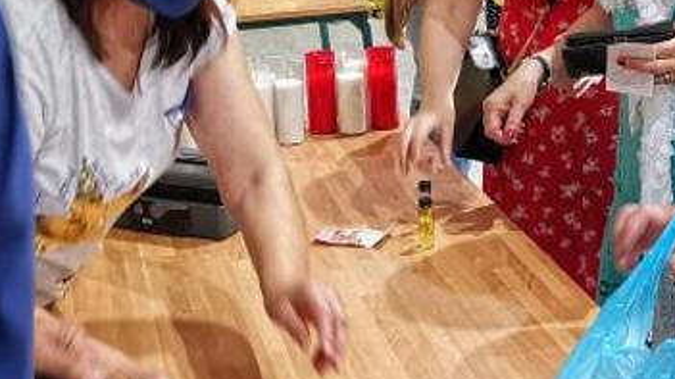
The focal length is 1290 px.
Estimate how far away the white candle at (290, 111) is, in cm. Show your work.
Endpoints: (287, 77), (291, 145)
Physical size ≈ 14.6 cm
Size in the image = √((291 − 287)² + (145 − 77)²) = 68 px
Distance from the camera = focal length × physical size ÷ size in the image = 1290 × 14.6 ÷ 68 = 277.0 cm
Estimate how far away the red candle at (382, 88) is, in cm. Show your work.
Endpoints: (379, 45), (384, 131)
Physical size ≈ 19.0 cm
Size in the image = √((384 − 379)² + (131 − 45)²) = 86 px
Distance from the camera = focal length × physical size ÷ size in the image = 1290 × 19.0 ÷ 86 = 285.0 cm
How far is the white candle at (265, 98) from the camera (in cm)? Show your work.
Endpoints: (253, 71), (273, 127)
Physical size ≈ 12.7 cm
Size in the image = √((273 − 253)² + (127 − 71)²) = 59 px
Distance from the camera = focal length × physical size ÷ size in the image = 1290 × 12.7 ÷ 59 = 277.7 cm
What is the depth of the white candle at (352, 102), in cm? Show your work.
Endpoints: (352, 61), (354, 135)
Physical size ≈ 16.2 cm
Size in the image = √((354 − 352)² + (135 − 61)²) = 74 px
Distance from the camera = focal length × physical size ÷ size in the image = 1290 × 16.2 ÷ 74 = 282.4 cm
